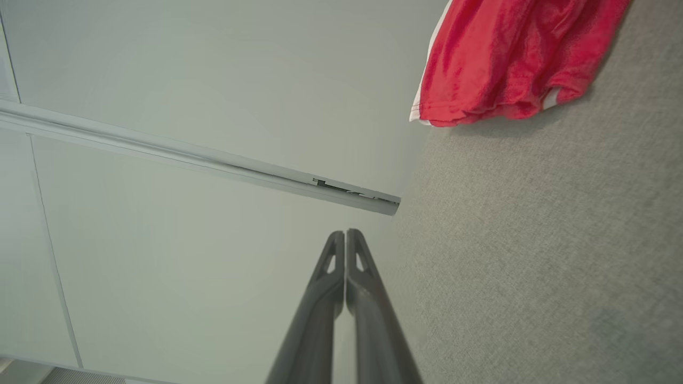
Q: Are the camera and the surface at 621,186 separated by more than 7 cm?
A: Yes
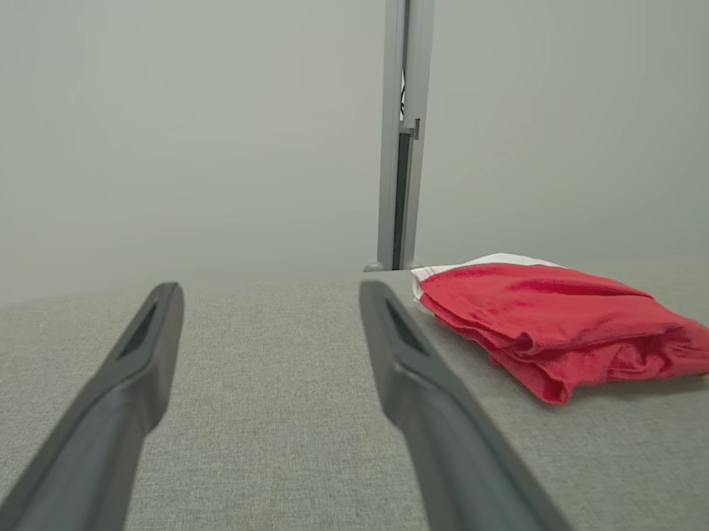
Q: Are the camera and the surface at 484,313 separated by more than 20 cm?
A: Yes
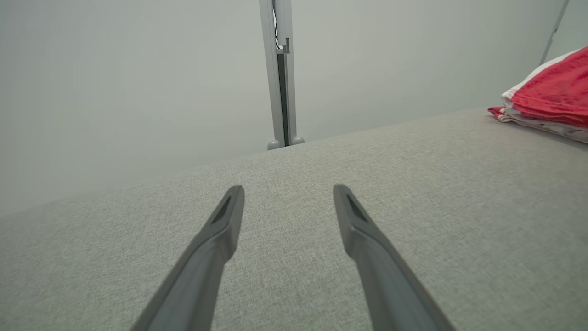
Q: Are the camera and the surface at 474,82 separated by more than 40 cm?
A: Yes
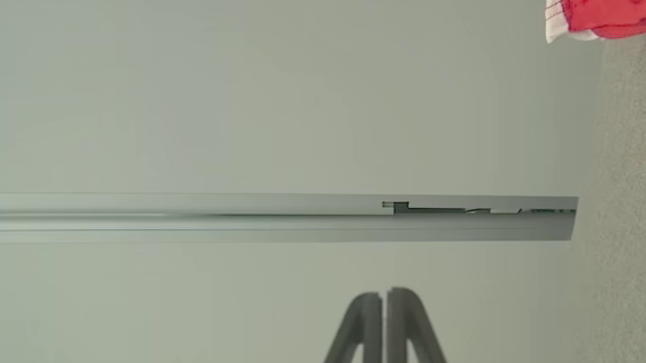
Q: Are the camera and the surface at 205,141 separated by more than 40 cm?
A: Yes
